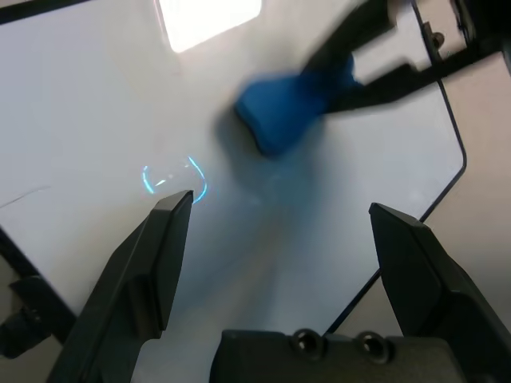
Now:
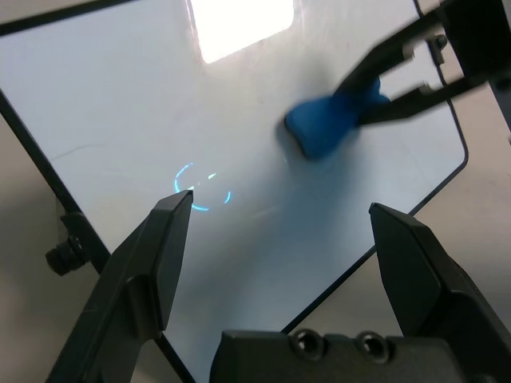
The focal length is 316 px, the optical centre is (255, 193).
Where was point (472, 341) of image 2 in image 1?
on the gripper
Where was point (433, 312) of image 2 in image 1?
on the gripper
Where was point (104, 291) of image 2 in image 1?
on the gripper
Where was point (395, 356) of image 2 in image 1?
on the gripper
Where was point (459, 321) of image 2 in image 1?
on the gripper
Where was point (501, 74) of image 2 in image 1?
moved
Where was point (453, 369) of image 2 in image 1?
on the gripper
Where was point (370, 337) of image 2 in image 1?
on the gripper
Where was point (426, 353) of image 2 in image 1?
on the gripper
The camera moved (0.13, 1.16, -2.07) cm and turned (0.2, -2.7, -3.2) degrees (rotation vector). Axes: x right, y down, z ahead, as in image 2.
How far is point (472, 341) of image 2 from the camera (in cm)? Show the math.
Same point in image 1: it moves with the camera, so can't triangulate
Estimated depth ≈ 7.3 cm
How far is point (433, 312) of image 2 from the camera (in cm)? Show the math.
Same point in image 1: it moves with the camera, so can't triangulate
Estimated depth ≈ 8.2 cm
